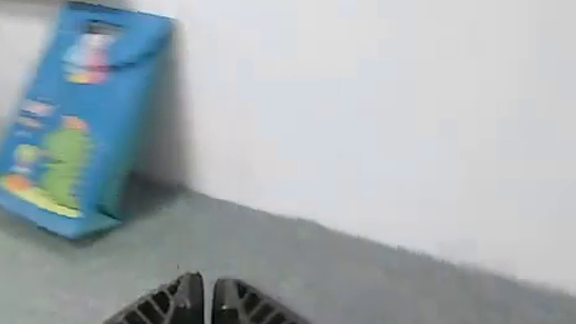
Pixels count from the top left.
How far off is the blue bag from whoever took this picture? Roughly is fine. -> 25 in.
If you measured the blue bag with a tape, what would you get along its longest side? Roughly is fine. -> 10 in.
